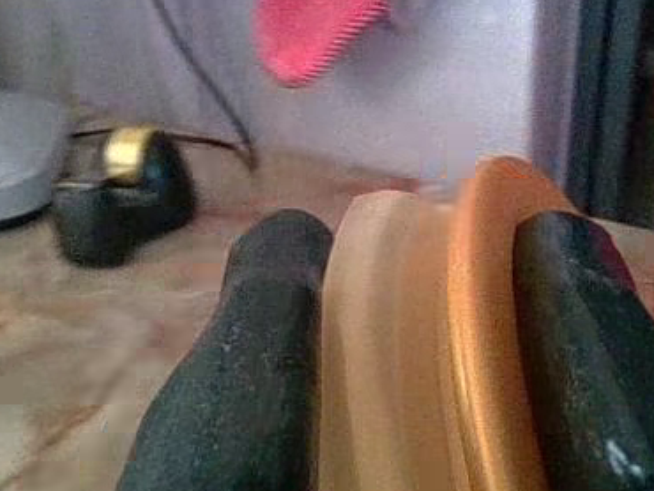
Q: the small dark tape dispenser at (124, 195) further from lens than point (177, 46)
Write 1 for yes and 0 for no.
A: 0
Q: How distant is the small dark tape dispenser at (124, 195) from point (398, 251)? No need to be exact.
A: 33 cm
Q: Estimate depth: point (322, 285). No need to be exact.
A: 9 cm
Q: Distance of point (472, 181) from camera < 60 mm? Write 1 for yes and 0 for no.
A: 0
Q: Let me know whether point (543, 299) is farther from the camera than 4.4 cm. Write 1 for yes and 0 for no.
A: 1
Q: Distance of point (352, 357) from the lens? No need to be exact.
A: 8 cm
